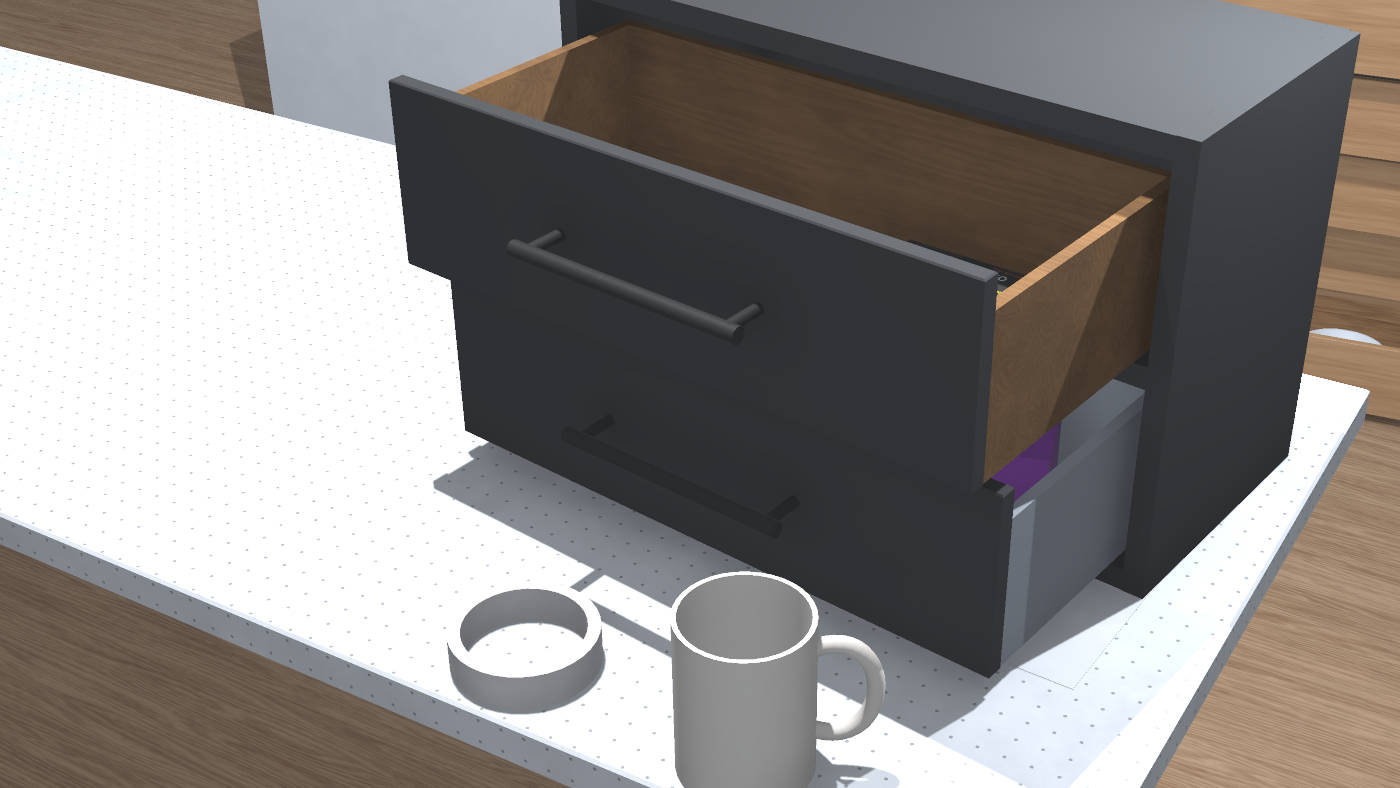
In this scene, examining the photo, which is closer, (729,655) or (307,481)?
(729,655)

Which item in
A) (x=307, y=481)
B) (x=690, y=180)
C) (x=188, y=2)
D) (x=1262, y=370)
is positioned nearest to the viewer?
(x=690, y=180)

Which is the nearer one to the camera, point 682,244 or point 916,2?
point 682,244

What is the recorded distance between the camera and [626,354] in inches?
46.00

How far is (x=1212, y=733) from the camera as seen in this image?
232.6 centimetres

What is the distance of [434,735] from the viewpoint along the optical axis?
2.349 metres

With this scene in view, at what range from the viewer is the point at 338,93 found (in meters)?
2.809

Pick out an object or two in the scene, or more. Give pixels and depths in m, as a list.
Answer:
- mug [760,697]: 0.973 m

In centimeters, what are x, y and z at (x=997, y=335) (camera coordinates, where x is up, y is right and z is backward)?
(3.0, 15.0, -94.9)

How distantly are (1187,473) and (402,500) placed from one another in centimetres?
51.6

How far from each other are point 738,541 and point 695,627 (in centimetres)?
15.0

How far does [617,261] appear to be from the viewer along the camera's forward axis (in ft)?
3.561

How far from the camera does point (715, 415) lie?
1.138 metres

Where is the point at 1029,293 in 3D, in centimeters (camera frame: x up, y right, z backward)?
(5.1, 16.9, -96.2)

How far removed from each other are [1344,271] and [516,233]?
7.026ft

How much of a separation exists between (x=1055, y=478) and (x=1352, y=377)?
2001mm

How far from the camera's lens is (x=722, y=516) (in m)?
1.173

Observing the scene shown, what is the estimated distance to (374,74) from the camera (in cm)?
275.2
